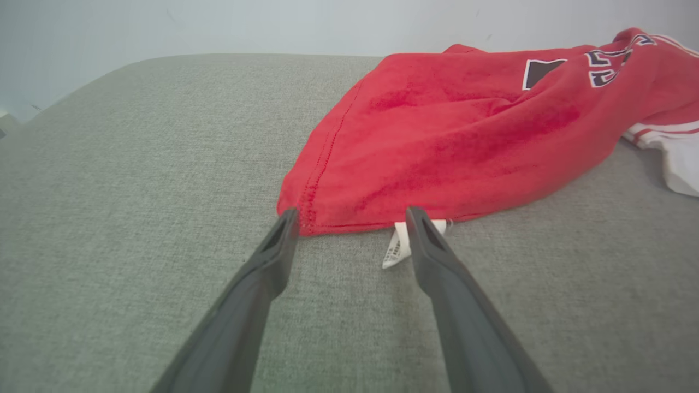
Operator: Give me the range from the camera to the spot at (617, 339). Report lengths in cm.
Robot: roughly 11 cm
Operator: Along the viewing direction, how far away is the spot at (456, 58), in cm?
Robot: roughly 22 cm
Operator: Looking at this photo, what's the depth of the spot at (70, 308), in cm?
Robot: roughly 12 cm
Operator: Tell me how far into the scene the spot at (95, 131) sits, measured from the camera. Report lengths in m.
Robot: roughly 0.21 m
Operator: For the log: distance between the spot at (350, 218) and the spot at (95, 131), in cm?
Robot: roughly 23 cm
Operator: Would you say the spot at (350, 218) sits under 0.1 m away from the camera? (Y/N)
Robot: N
